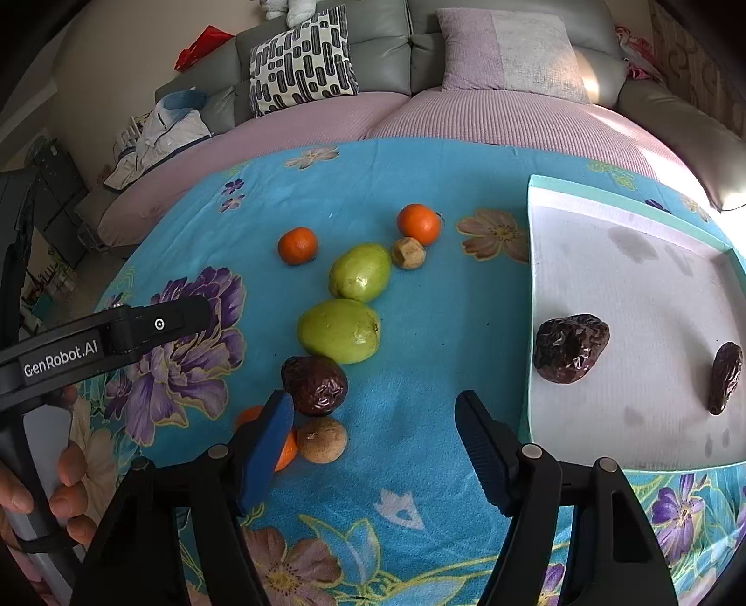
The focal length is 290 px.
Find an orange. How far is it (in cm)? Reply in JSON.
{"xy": [418, 222], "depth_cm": 20.4}
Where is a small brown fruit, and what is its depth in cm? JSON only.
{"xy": [322, 438], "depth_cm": 13.4}
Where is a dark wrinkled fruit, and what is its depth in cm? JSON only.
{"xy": [568, 348], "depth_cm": 11.6}
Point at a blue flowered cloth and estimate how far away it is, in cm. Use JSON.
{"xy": [397, 522], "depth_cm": 11.5}
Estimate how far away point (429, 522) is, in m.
0.112
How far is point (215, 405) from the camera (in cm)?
17.4
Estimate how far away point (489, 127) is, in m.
0.354
